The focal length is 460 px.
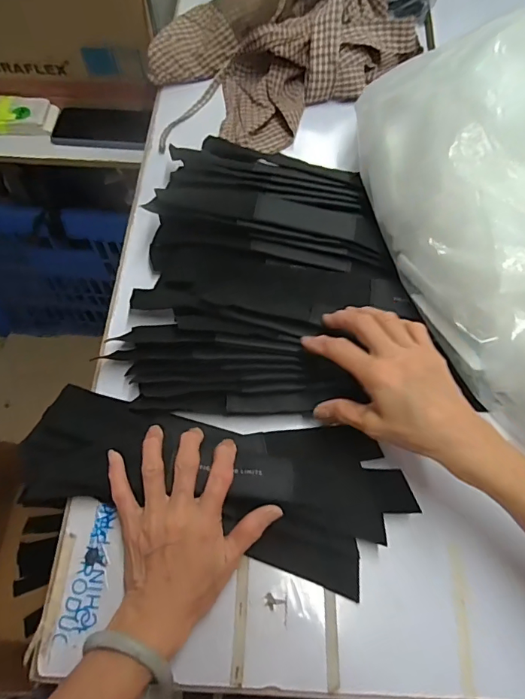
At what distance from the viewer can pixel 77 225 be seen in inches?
35.64

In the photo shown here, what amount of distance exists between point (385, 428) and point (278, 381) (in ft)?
0.388

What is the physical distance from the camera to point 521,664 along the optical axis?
0.363 metres

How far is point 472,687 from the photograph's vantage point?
0.351 m

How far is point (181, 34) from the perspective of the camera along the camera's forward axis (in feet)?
2.061

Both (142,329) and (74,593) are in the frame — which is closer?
(74,593)

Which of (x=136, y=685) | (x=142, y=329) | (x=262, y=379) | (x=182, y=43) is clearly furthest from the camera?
(x=182, y=43)

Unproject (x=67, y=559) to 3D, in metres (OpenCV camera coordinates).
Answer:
(-0.164, 0.177, 0.384)

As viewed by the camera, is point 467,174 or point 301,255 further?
point 301,255

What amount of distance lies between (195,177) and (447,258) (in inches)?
11.08

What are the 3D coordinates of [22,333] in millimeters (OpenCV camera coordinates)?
(-672, -45, 1281)

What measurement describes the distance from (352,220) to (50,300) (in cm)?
90.9

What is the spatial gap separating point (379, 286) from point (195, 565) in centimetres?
30.4

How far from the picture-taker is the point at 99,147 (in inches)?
28.28

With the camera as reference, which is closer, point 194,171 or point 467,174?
point 467,174

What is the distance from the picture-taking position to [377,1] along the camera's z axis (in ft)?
2.094

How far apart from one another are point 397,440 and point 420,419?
25 mm

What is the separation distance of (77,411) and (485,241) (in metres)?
0.386

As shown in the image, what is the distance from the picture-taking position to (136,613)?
1.105 feet

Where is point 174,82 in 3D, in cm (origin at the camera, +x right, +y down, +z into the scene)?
(-12.3, -37.2, 63.9)

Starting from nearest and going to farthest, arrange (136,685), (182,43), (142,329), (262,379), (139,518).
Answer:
1. (136,685)
2. (139,518)
3. (262,379)
4. (142,329)
5. (182,43)

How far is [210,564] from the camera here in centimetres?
35.2

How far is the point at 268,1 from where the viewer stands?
61.9 centimetres
